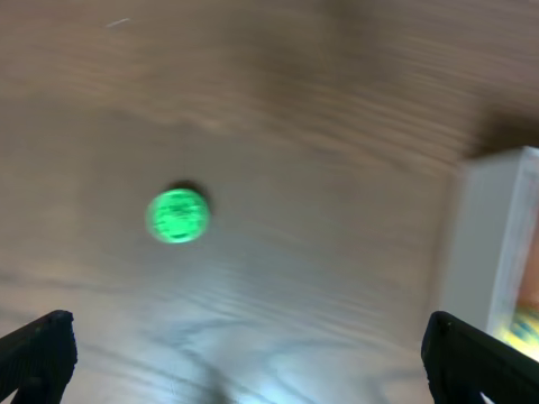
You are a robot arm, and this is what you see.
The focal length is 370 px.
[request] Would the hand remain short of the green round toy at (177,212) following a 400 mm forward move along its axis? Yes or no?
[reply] No.
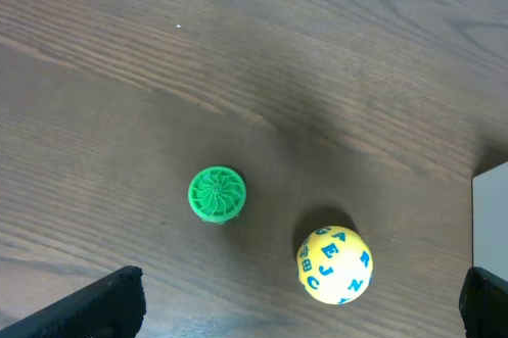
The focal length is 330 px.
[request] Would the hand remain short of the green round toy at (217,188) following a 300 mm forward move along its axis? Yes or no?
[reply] No.
